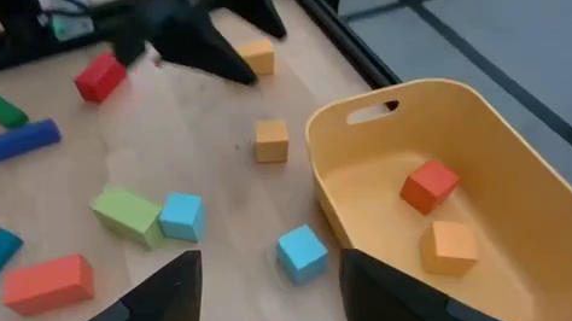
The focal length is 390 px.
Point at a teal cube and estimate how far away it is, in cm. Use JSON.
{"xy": [302, 252], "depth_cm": 29.8}
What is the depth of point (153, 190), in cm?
38.4
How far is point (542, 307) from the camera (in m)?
0.28
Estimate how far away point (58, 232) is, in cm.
36.5
